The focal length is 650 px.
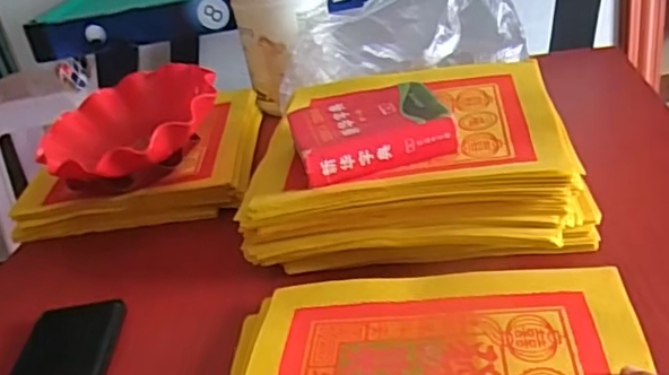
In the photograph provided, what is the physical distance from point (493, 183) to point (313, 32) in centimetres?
34.4

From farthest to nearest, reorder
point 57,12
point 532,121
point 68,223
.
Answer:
point 57,12
point 68,223
point 532,121

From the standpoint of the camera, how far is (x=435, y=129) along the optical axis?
546mm

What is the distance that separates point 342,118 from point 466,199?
0.14 metres

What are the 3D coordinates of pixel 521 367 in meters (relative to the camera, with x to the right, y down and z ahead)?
(0.117, 0.112, 0.407)

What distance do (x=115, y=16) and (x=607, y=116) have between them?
87.9 cm

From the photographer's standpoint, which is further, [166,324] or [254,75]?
[254,75]

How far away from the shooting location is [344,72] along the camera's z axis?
77.6 centimetres

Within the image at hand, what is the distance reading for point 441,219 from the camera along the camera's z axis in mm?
530

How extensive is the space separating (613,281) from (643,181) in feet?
0.58

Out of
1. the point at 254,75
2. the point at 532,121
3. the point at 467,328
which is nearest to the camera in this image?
the point at 467,328

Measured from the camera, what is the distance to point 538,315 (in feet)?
1.47

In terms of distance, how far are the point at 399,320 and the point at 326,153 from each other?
15.1cm

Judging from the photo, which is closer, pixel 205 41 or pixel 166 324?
pixel 166 324

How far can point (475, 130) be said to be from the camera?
1.933ft

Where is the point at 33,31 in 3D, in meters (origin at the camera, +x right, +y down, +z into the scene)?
(-0.557, -0.289, 1.206)

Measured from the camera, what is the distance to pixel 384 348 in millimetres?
448

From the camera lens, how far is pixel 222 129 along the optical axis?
0.79 m

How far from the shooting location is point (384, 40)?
88.3cm

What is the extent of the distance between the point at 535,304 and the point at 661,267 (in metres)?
0.11

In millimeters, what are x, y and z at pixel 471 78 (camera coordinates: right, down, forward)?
(144, -114, 683)

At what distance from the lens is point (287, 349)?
460 mm

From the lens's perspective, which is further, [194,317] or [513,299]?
[194,317]
